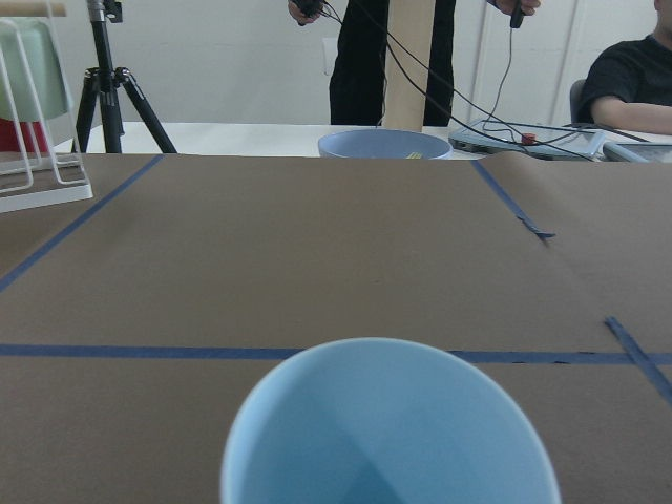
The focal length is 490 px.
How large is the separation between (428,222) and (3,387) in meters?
0.336

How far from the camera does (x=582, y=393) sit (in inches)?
9.83

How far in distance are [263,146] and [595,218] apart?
767 millimetres

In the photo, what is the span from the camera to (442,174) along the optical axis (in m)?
0.569

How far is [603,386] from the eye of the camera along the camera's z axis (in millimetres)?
255

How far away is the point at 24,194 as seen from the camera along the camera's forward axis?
0.471 meters

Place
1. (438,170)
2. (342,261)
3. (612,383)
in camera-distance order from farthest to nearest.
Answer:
(438,170)
(342,261)
(612,383)

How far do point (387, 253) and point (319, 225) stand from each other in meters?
0.077

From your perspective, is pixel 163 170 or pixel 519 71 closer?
pixel 163 170

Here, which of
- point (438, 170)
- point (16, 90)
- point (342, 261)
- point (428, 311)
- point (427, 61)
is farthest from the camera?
point (427, 61)

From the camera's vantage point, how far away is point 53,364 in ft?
0.865

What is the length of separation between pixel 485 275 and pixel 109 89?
63.8 cm

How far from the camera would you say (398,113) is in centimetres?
117.5

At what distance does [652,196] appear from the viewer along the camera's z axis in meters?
0.514

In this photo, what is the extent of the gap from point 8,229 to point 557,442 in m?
0.442

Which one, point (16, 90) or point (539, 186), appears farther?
point (539, 186)

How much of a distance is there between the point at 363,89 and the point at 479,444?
143.3 centimetres

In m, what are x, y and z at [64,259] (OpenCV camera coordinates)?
(-0.206, 0.004, 0.369)

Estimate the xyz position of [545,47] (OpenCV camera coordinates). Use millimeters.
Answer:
(994, -986, 2320)

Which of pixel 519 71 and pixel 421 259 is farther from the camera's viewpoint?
pixel 519 71

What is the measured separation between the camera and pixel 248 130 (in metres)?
1.206

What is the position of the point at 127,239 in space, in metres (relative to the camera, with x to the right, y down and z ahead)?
(-0.172, -0.012, 0.402)

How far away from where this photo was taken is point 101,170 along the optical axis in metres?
0.567
